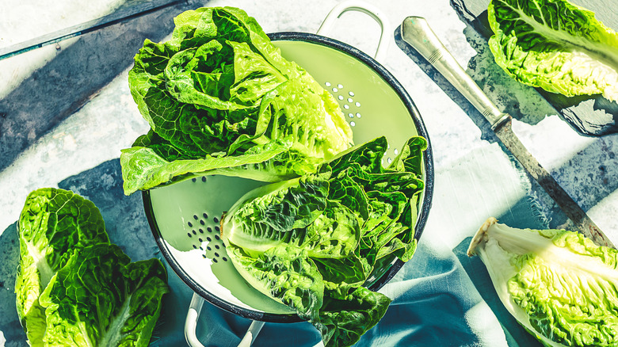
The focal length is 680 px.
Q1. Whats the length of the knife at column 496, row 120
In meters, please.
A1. Estimated 0.251 m.

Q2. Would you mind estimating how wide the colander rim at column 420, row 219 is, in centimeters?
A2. Roughly 19.9 cm.

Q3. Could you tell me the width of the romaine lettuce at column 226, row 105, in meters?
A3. Around 0.110 m across.

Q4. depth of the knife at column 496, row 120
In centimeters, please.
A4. Around 55.9 cm.

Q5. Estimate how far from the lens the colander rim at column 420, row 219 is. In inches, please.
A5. Roughly 18.5 in from the viewpoint.

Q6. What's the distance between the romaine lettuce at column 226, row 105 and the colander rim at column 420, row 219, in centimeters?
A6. About 15.3 cm.

